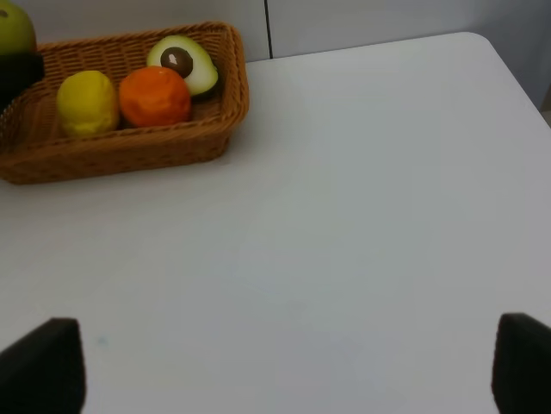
### What is the direct line distance between pixel column 369, row 209 and pixel column 443, row 43, in m? Reply in plain English.
The real-world distance between pixel column 369, row 209 and pixel column 443, row 43 is approximately 0.294 m.

### Taking 1 m as the threshold, is pixel column 443, row 43 beyond it from the camera?
no

### Looking at this photo, what's the depth of pixel column 195, row 177, in m? Reply in plain English.
The camera is separated from pixel column 195, row 177 by 0.539 m.

### please estimate depth for pixel column 91, row 87
In m, please. Reply in plain English.
From where the picture was taken, pixel column 91, row 87 is about 0.530 m away.

### What's the distance from my viewpoint to pixel column 369, row 209, in m? Reply in plain English.
The picture puts pixel column 369, row 209 at a depth of 0.487 m.

### How far would I have to move to get from pixel column 91, row 87 to pixel column 264, row 188 in a straight line, in m? Reply in plain English.
Measured point to point, pixel column 91, row 87 and pixel column 264, row 188 are 0.203 m apart.

### Tell me the distance between the camera and pixel column 145, row 125. In m, please. Reply in plain English.
In this image, the depth of pixel column 145, row 125 is roughly 0.528 m.

### how far away is pixel column 264, row 188 from the camera in this shot
In m, please. Reply in plain English.
The distance from the camera to pixel column 264, row 188 is 0.518 m.

